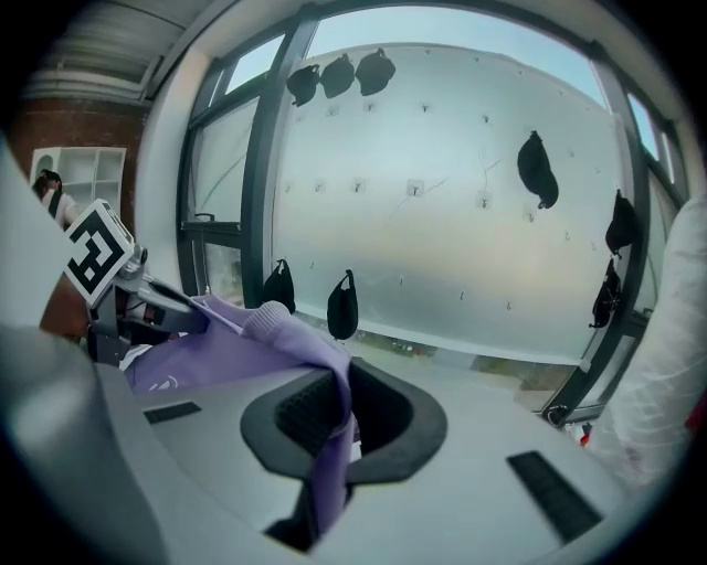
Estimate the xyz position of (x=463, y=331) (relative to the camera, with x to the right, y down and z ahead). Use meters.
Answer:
(0.412, 0.192, 0.528)

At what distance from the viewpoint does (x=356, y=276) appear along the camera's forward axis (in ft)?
2.02

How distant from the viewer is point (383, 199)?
0.52 m

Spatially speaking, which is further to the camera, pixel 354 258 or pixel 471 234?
pixel 354 258

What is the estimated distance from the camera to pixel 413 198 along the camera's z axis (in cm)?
48.3

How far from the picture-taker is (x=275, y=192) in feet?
2.12

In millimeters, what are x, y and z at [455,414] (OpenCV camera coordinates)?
(494, 636, 578)

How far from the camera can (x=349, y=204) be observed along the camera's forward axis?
1.832 ft

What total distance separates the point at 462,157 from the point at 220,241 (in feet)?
3.62

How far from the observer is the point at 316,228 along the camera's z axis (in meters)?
0.62

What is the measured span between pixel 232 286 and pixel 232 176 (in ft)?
2.13

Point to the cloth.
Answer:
(333, 472)

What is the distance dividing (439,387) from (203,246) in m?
1.74

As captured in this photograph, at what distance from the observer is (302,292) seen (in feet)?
2.36

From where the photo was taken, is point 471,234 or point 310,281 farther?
point 310,281

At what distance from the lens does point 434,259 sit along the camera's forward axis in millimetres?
509

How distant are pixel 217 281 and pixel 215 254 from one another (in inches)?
8.31

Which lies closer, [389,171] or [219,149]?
[389,171]
